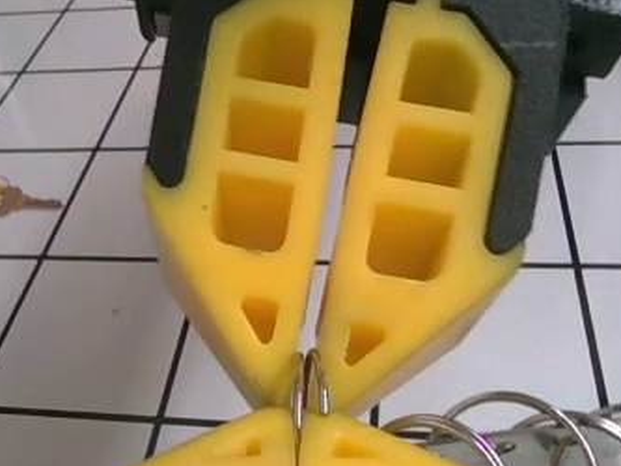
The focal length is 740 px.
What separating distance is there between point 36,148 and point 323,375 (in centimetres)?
46.0

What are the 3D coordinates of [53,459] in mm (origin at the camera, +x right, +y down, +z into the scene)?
(-118, 103, 340)

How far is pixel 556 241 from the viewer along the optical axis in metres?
0.400

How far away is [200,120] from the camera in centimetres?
10.4

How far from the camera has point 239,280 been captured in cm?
10.2

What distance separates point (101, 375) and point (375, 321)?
0.297 meters

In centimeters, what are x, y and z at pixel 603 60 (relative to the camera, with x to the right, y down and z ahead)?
(5.8, -3.4, 14.4)

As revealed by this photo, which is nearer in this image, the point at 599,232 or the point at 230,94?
the point at 230,94

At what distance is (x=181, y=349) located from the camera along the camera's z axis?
1.235 feet

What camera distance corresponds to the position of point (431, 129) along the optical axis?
106 mm

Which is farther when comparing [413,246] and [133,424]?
[133,424]

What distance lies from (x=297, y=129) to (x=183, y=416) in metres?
0.268

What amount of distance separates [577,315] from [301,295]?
0.296 metres

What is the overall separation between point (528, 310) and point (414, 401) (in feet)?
0.252

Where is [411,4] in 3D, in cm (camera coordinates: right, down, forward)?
(1.5, -3.4, 10.8)

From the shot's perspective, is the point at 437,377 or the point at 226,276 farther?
the point at 437,377

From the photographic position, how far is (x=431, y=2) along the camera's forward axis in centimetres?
10.9

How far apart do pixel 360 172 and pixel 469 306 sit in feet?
0.078

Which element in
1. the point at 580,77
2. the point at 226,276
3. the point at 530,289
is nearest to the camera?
the point at 226,276

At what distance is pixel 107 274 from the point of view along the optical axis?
417 millimetres

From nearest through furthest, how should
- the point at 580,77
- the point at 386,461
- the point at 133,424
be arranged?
the point at 386,461, the point at 580,77, the point at 133,424

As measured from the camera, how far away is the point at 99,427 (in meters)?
0.349

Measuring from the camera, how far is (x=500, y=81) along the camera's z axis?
0.350ft
